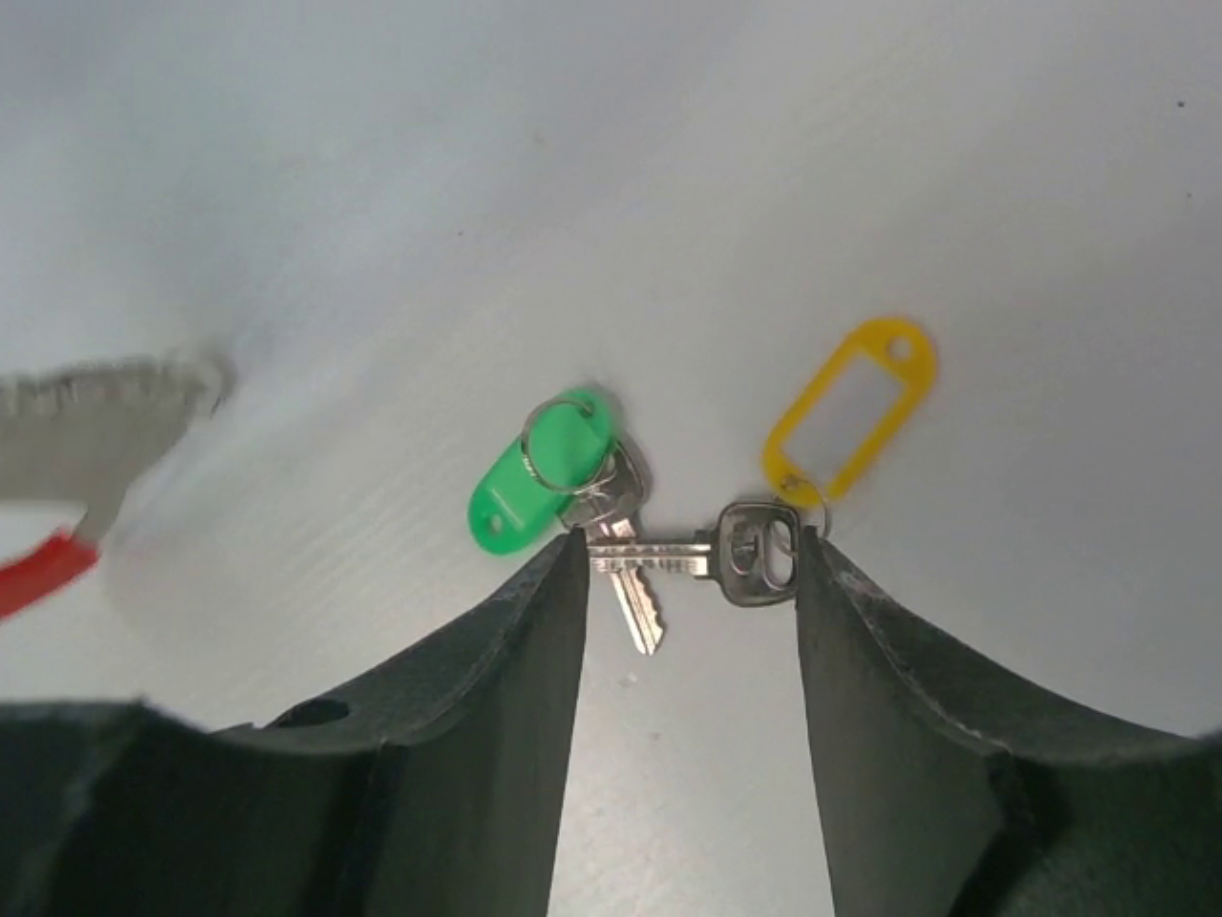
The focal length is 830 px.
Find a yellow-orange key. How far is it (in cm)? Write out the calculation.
Pixel: (884, 344)
Edges: (780, 496), (917, 327)
Size in pixels = √((917 - 780)² + (496 - 327)²) = 218 px
Physical size ≈ 5.0 cm
Distance = focal length · physical size / size in pixels = 830 · 5.0 / 218 = 19.0 cm
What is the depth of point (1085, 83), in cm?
18.4
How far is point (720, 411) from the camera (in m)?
0.202
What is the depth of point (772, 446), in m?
0.195
